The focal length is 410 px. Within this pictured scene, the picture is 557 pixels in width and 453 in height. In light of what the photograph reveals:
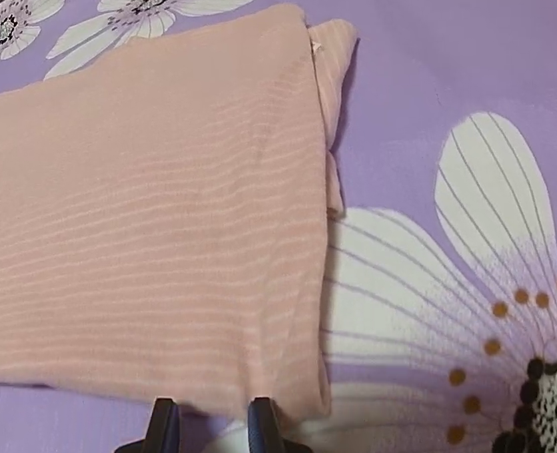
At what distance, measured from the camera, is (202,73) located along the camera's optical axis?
0.216 meters

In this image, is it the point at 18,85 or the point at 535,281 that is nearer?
the point at 535,281

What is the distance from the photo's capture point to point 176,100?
0.673 ft

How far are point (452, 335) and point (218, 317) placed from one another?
7.9cm

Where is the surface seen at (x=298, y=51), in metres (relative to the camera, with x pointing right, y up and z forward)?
(0.013, 0.092, 0.201)

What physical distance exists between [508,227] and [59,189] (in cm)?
20.4

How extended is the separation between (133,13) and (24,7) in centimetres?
26.9

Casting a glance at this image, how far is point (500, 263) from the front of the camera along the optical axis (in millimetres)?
133

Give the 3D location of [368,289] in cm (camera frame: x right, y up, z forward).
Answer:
(3.1, -2.0, 13.6)

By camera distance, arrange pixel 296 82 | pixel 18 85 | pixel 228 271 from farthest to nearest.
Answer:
pixel 18 85, pixel 296 82, pixel 228 271

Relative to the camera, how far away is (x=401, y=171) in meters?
0.166

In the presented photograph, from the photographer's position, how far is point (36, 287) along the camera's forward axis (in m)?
0.155

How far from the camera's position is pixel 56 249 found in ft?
0.539

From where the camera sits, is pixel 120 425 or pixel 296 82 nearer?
pixel 120 425

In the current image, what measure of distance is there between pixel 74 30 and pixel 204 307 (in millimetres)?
413

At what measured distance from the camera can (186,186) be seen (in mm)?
168

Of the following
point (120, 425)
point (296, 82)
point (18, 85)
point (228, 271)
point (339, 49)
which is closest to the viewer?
point (120, 425)

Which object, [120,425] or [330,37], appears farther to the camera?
[330,37]

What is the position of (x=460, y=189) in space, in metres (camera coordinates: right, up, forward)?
(0.074, 0.018, 0.155)

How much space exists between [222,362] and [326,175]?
77 millimetres

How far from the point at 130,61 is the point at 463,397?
26.9 centimetres

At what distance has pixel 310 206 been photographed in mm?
145

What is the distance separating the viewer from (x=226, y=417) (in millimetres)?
116
